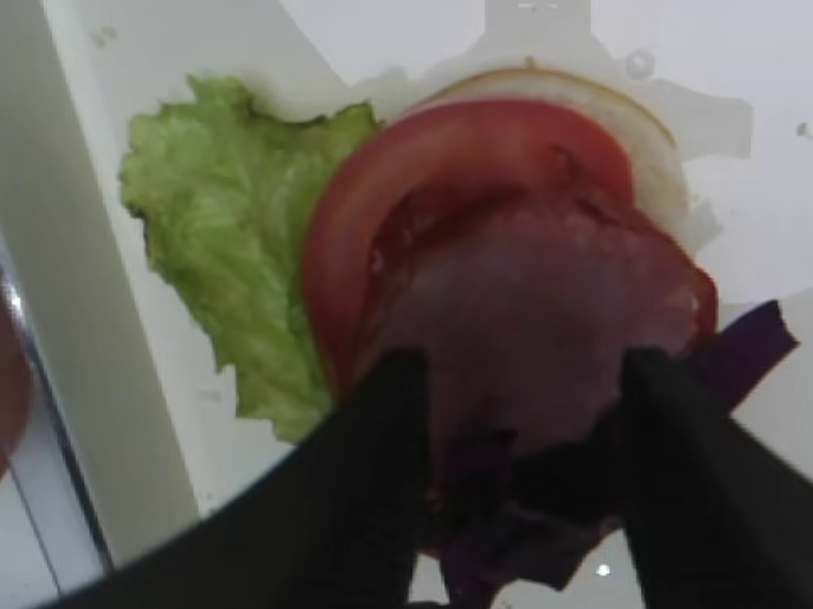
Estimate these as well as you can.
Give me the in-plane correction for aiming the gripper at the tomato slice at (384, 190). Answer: left: 2.4 centimeters, up: 2.4 centimeters
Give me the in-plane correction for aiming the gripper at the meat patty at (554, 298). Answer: right: 0.5 centimeters, up: 0.8 centimeters
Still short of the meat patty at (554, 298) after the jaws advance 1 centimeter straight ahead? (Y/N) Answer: Y
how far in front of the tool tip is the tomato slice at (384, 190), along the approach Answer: 3.0 centimeters
